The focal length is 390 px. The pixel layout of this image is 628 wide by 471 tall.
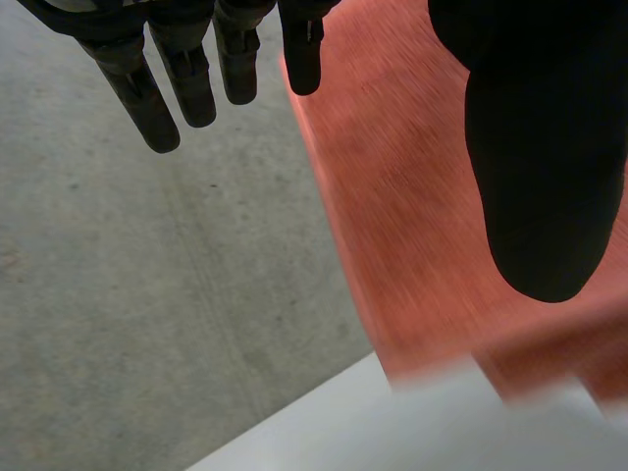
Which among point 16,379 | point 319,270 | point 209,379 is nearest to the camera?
point 16,379

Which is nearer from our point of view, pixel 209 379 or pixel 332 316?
pixel 209 379

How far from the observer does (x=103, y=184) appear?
2.045ft

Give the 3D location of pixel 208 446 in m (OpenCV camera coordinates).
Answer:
(-0.179, 0.350, 0.642)

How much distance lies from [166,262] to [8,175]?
10.20 inches

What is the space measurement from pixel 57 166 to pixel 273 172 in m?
0.359

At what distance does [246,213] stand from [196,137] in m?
0.164

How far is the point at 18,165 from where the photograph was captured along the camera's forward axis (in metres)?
0.575

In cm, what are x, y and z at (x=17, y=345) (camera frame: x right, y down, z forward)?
(-42.8, 15.4, 54.8)

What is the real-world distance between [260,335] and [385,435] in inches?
11.58

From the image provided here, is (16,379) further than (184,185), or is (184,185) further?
(184,185)

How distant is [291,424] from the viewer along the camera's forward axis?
24.66 inches

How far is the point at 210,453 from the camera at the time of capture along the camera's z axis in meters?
0.638

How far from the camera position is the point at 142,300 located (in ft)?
2.058

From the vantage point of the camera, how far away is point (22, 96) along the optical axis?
23.17 inches

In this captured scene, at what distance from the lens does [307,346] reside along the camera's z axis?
0.742 meters

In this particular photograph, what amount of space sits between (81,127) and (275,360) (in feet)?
1.693

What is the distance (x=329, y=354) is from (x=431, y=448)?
341 mm

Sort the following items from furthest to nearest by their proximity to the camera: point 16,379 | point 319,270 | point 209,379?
point 319,270, point 209,379, point 16,379

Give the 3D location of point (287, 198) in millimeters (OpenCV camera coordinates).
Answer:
(-53, -79, 764)

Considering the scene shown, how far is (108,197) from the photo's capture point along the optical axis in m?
0.624

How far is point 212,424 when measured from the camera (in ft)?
2.132
